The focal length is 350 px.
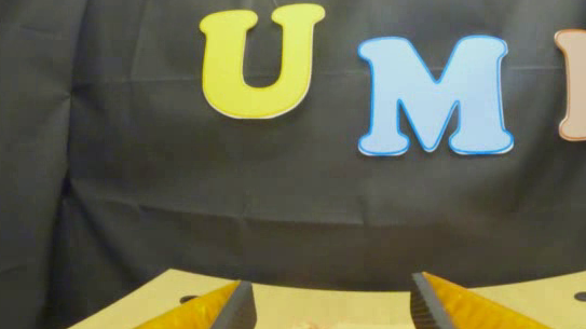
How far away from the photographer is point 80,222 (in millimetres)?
992

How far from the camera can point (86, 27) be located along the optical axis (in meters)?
1.007

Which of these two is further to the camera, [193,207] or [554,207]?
[193,207]

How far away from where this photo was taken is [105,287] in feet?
3.256

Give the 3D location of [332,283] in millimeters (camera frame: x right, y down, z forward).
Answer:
(96, 351, 844)

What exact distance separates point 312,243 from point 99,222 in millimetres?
682

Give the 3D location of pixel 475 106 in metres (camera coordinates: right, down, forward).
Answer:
(0.427, -0.147, 0.717)

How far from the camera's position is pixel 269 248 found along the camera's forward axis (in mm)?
880

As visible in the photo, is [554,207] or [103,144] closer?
[554,207]

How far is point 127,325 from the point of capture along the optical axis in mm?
571

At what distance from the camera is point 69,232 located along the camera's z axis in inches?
38.90

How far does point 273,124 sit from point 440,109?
41.1 cm

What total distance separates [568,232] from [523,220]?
0.147m

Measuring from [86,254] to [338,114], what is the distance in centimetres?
96.6

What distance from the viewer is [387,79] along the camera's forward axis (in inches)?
30.10

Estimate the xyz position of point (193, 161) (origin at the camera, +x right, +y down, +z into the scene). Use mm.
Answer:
(-271, -5, 915)

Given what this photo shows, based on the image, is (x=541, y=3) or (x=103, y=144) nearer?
(x=541, y=3)

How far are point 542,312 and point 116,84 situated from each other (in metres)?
1.317

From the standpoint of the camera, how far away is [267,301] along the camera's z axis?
0.732 meters

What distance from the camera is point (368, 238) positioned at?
32.19 inches

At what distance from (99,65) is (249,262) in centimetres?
85.1
